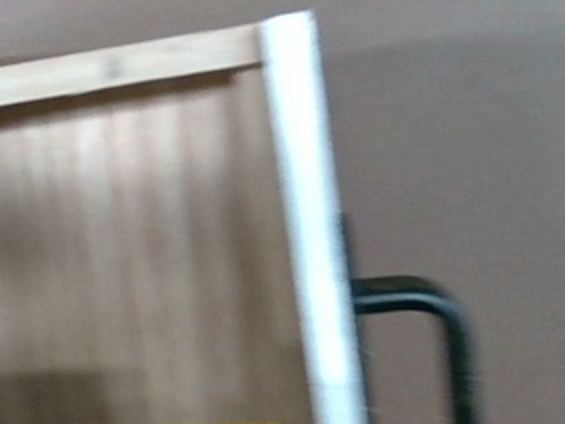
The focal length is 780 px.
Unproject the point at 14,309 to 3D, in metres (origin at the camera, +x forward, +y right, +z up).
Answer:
(0.242, -0.086, -0.031)

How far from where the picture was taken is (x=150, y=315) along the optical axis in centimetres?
24.3

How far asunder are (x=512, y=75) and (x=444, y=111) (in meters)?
0.032

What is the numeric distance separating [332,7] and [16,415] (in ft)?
0.702

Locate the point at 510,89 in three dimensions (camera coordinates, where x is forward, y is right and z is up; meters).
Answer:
(0.347, 0.099, 0.053)

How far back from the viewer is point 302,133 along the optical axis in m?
0.168

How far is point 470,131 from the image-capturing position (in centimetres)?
35.2

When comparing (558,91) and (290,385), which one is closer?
(290,385)

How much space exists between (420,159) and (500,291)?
7.2cm

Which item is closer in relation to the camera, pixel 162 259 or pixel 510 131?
pixel 162 259

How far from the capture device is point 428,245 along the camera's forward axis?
0.363 metres

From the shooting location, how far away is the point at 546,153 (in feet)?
1.155

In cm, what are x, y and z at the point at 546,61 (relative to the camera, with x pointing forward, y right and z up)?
(34.5, 11.3, 6.5)

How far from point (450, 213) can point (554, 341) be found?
7.8 centimetres

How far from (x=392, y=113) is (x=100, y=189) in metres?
0.161

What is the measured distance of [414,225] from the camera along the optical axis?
0.361 meters

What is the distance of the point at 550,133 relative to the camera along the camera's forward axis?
35.0 cm

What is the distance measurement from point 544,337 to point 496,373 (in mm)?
28

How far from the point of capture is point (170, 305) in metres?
0.241

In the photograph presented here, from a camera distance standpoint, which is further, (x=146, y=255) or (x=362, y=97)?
(x=362, y=97)

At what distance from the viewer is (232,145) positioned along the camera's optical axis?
0.229 m
